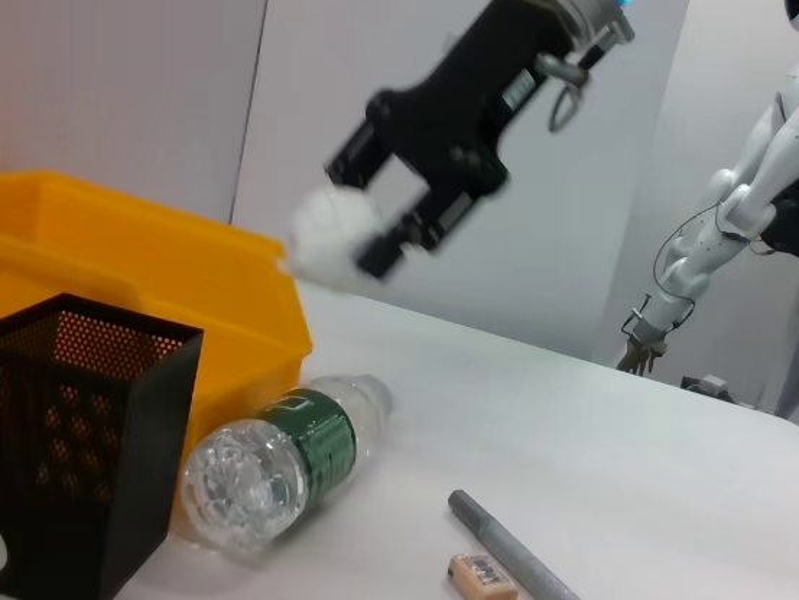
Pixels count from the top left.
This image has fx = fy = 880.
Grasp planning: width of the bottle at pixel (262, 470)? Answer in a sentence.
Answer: The estimated width of the bottle at pixel (262, 470) is 5.7 cm.
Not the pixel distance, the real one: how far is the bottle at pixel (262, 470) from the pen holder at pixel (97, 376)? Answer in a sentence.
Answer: From the bottle at pixel (262, 470) to the pen holder at pixel (97, 376) it is 10.7 cm.
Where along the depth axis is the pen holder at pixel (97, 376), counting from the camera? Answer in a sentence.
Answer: The camera is separated from the pen holder at pixel (97, 376) by 34.6 cm.
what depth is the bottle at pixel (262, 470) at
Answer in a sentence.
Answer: In this image, the depth of the bottle at pixel (262, 470) is roughly 42.5 cm.
